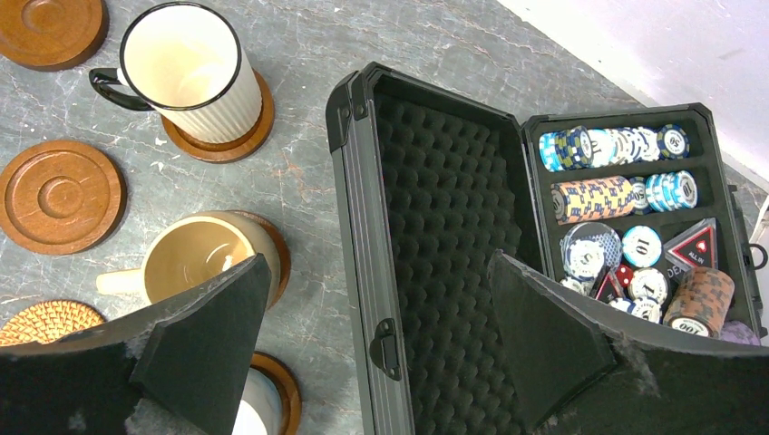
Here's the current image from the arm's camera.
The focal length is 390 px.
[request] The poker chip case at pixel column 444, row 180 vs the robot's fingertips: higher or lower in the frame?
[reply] In the frame, the poker chip case at pixel column 444, row 180 appears higher than the robot's fingertips.
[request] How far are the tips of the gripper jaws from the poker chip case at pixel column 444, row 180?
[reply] Distance from the claw tips to the poker chip case at pixel column 444, row 180 is estimated at 17.6 cm.
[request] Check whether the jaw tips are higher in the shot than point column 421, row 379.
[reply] Yes.
